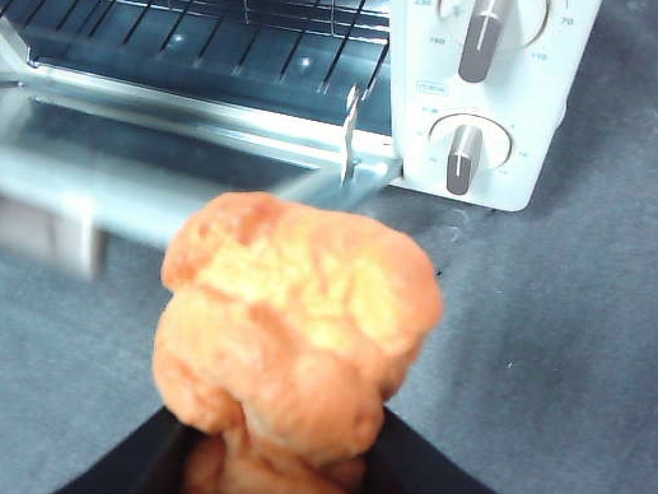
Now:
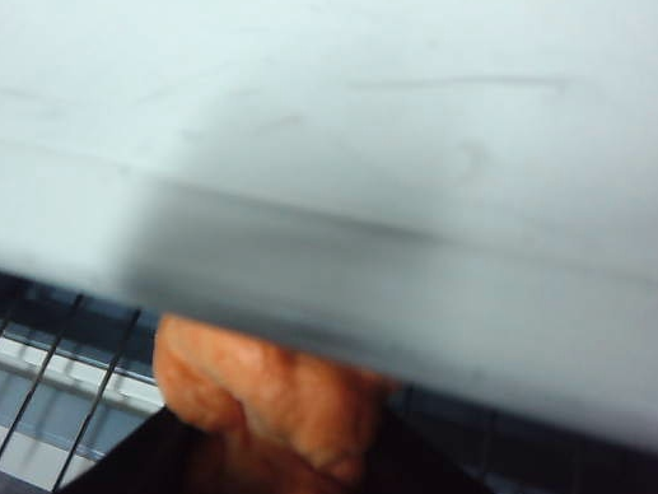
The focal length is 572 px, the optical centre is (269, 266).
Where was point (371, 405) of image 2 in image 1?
on the gripper
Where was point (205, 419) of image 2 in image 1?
moved
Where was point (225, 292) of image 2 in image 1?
out of view
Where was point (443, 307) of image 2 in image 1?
out of view
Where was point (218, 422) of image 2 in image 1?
moved
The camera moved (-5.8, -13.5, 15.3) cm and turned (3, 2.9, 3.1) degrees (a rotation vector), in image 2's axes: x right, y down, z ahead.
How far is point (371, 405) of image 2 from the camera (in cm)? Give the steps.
In image 1: it moves with the camera, so can't triangulate
Estimated depth ≈ 8.5 cm
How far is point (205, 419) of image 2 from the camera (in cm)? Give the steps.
In image 1: it moved, so can't triangulate
Estimated depth ≈ 8.8 cm
